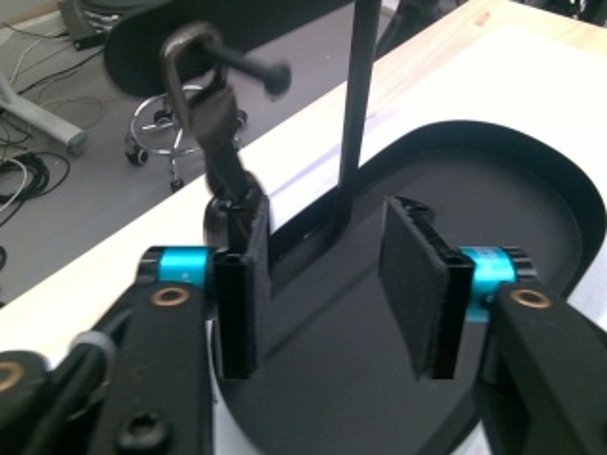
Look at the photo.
Input: how far away is the point at column 255, row 36 from the camera in this shot
(1) 0.137m
(2) 0.029m
(3) 0.081m
(4) 0.048m
Output: 1
Input: The point at column 48, row 126 or the point at column 46, row 283, farther from camera?
(1) the point at column 46, row 283
(2) the point at column 48, row 126
Output: 2
Input: Tell me if the point at column 585, row 90 is nearer to the camera than 0.6m.
(1) No
(2) Yes
Output: 2
